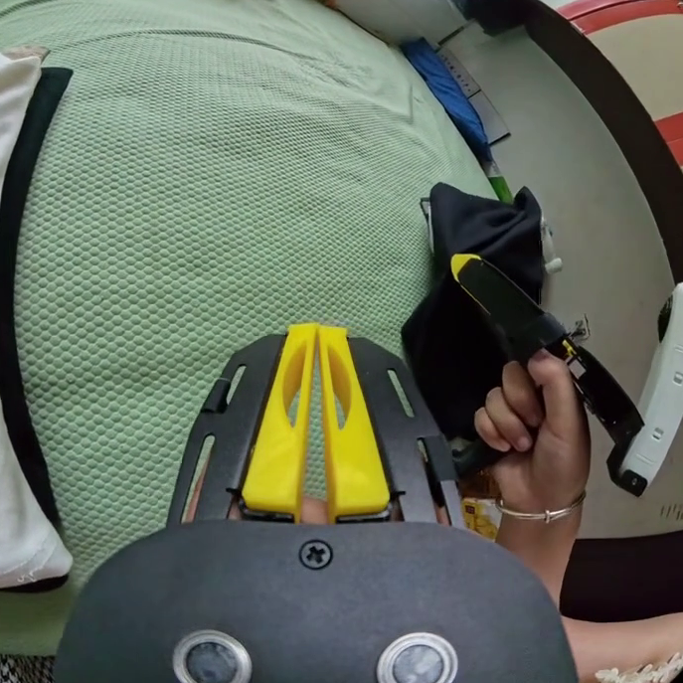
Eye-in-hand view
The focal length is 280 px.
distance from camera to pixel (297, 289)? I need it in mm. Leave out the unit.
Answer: 277
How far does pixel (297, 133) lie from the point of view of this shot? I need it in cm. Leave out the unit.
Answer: 32
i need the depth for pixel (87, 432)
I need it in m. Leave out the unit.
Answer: 0.14
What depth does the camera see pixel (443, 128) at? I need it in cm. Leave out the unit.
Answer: 78
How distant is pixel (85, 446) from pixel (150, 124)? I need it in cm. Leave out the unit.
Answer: 30
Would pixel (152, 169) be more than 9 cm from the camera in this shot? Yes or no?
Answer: Yes.
